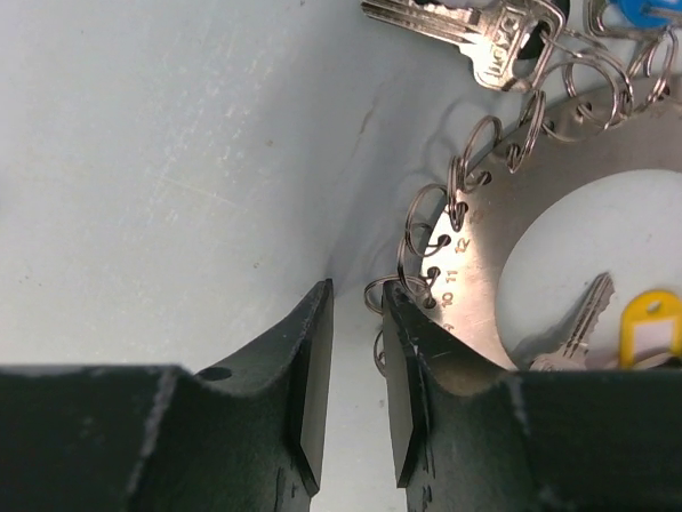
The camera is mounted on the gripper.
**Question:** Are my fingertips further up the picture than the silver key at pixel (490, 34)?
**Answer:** no

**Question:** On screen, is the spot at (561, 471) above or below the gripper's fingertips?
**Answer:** below

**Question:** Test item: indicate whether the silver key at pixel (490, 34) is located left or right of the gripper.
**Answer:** right

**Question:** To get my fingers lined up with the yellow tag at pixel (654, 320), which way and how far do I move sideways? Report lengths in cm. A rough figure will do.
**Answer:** right 11 centimeters

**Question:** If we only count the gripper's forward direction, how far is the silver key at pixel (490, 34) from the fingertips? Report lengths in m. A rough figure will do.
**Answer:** 0.04 meters

